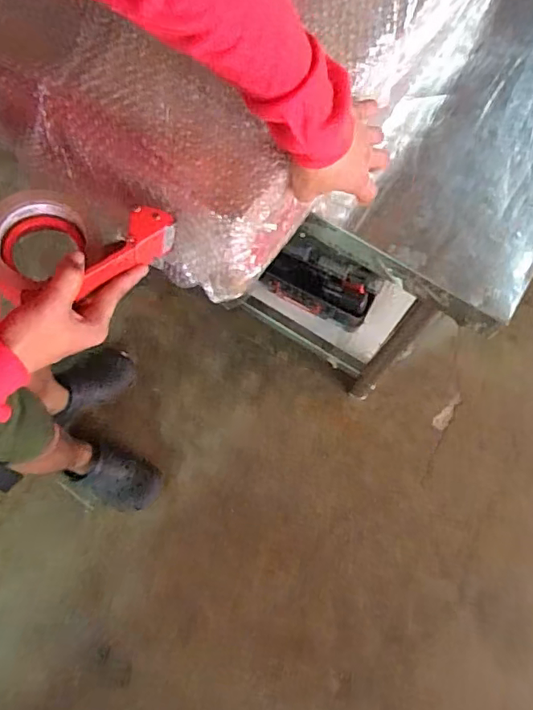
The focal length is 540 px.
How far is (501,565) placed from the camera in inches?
51.76

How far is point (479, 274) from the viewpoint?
66.8 cm

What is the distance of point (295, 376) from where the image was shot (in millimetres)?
1378

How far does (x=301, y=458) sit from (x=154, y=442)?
1.166ft

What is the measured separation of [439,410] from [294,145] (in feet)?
3.43

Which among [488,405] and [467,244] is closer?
[467,244]

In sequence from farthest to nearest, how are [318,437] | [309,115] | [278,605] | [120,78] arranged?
[318,437]
[278,605]
[120,78]
[309,115]

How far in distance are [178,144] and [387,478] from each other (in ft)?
3.39

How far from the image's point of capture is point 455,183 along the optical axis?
0.71m

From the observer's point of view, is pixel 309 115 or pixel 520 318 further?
pixel 520 318

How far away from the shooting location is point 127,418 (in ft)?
4.15

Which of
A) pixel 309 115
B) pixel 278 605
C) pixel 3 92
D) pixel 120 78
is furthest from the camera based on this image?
pixel 278 605

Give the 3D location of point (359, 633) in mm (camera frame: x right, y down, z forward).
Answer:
(196, 584, 1193)

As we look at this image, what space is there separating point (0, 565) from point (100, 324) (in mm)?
933

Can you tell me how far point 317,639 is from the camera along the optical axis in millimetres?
1190

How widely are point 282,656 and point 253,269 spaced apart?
0.97 m

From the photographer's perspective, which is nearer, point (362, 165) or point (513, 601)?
point (362, 165)

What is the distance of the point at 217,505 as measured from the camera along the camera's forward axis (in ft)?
4.25

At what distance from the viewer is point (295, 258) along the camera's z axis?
1.17m

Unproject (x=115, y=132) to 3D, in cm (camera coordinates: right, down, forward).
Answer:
(-13.9, -20.5, 48.6)

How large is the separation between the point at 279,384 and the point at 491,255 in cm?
77.2

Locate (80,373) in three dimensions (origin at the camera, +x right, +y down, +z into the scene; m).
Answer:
(-0.437, 0.040, 1.282)

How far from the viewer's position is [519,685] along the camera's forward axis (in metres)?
1.24
